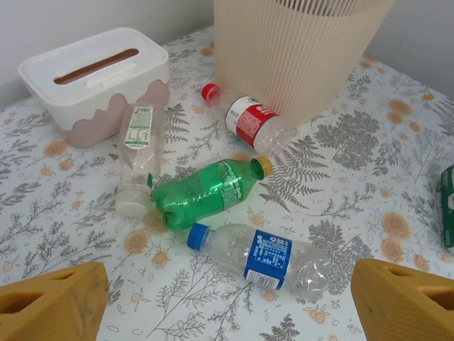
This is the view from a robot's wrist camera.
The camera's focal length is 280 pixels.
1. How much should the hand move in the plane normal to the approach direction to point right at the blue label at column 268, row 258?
right by 0.043 meters, down by 0.135 meters
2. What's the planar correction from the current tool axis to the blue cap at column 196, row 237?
left by 0.035 meters, down by 0.132 meters
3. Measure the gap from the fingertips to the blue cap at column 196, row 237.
0.229 meters
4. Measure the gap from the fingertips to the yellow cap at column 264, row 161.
0.296 meters
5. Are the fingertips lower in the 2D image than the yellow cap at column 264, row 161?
yes
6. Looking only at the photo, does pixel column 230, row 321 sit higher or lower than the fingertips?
lower
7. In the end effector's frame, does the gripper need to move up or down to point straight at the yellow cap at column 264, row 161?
down
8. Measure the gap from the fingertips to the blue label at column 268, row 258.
0.209 meters
